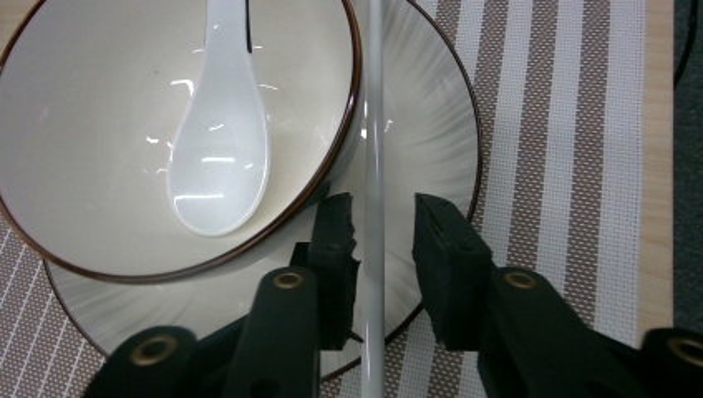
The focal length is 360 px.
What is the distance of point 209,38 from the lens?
0.405 ft

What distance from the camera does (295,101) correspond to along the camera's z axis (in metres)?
0.148

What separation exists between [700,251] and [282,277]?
918 millimetres

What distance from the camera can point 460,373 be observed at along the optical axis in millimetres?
138

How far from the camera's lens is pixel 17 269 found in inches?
7.03

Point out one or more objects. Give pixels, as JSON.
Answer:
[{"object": "smooth white chopstick", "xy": [375, 125]}]

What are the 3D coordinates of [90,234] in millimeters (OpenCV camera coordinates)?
(-81, 11, 111)

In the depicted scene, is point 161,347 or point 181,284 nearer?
point 161,347

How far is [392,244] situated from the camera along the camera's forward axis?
0.438 ft

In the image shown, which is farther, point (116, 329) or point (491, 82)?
point (491, 82)

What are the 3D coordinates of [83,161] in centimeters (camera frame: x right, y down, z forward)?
(-9.5, -1.3, 12.7)

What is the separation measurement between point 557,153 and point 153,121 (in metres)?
0.173

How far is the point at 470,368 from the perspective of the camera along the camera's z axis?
0.138 metres

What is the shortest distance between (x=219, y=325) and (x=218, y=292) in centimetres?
1.4

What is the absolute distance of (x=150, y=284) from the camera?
8.9cm

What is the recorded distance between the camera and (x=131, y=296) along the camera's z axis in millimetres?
148

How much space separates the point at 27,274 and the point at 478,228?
21.7cm
